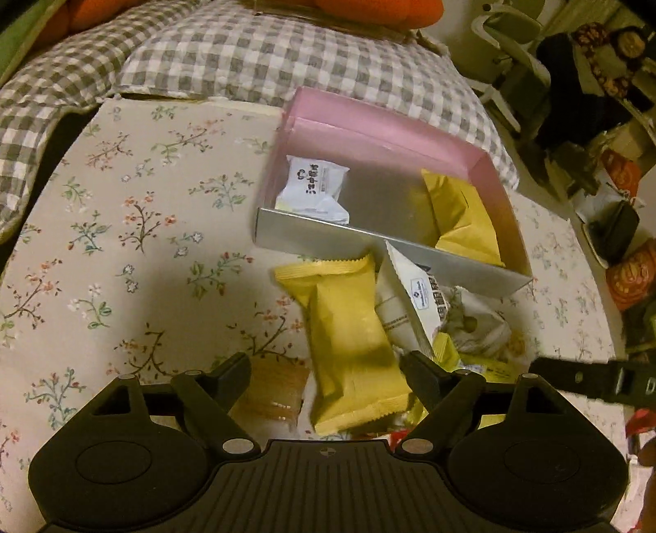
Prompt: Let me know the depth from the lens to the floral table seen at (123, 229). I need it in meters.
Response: Maybe 0.199 m.

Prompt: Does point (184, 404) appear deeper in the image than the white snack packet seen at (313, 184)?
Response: No

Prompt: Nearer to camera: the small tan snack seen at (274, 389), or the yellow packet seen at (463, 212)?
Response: The small tan snack, I think.

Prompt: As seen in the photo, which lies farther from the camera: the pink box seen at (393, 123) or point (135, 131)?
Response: That would be the pink box seen at (393, 123).

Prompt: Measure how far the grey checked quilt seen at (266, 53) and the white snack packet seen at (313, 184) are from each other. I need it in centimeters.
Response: I get 19.5 cm.

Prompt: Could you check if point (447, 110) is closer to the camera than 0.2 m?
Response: No

